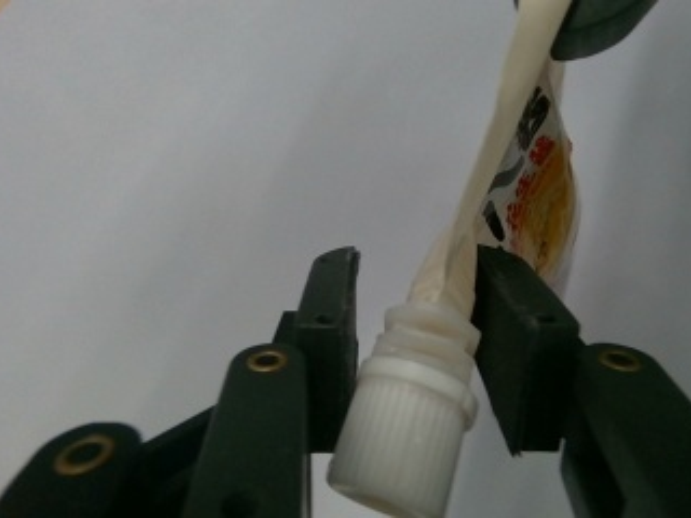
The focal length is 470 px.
The distance between the camera and the white cap near x=404, y=439 comes out to 0.07 m.
Judging by eye, the spot at pixel x=361, y=76 is 0.28 m from the camera.
Going straight from the spot at pixel x=402, y=197 to the white cap near x=404, y=439 covers 0.19 m.
The camera depth at the spot at pixel x=124, y=337 is 0.23 m.
The spot at pixel x=249, y=404 lies at roughly 0.06 m from the camera.
